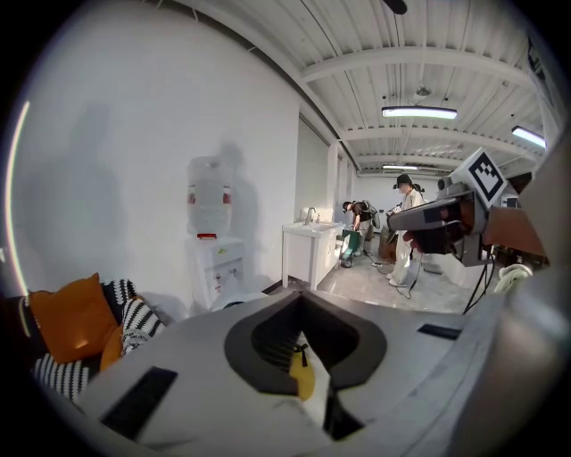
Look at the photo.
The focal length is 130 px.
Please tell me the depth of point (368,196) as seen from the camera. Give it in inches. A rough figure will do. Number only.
172
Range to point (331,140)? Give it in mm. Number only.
2782
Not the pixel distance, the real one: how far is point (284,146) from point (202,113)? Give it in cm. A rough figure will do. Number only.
92
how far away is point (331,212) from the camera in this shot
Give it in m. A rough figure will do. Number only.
3.08
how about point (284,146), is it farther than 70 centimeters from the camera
yes
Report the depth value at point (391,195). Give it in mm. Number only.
4037
